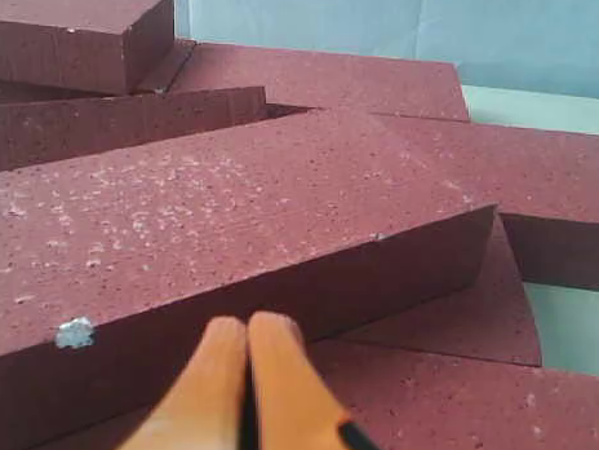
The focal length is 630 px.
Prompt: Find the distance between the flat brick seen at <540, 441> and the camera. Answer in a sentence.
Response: That's 26 cm.

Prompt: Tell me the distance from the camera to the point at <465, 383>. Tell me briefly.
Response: 28 cm.

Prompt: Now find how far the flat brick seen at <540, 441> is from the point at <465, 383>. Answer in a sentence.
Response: That's roughly 4 cm.

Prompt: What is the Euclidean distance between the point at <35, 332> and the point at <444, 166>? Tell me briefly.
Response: About 30 cm, straight-line.

